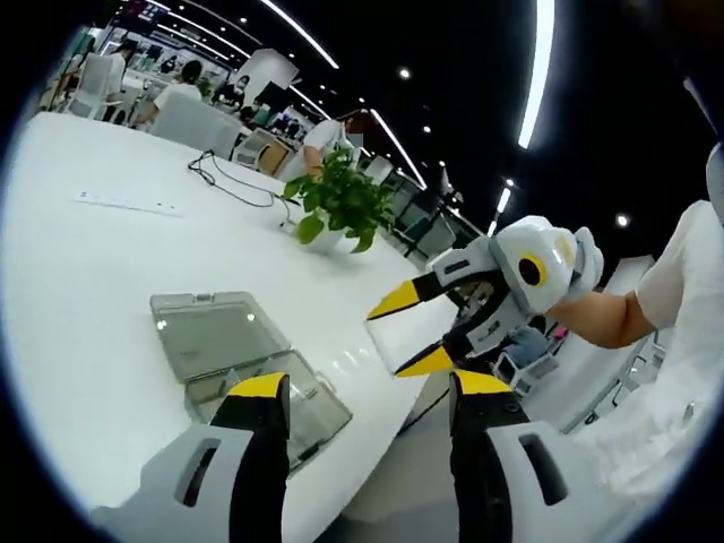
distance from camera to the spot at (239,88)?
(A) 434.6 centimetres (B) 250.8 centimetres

(B) 250.8 centimetres

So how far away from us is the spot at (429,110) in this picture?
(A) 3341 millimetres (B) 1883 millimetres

(A) 3341 millimetres

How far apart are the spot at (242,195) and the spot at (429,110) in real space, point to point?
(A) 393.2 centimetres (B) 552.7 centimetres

(A) 393.2 centimetres

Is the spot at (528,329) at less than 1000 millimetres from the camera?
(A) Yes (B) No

(B) No

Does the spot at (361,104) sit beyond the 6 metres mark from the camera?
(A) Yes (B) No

(B) No

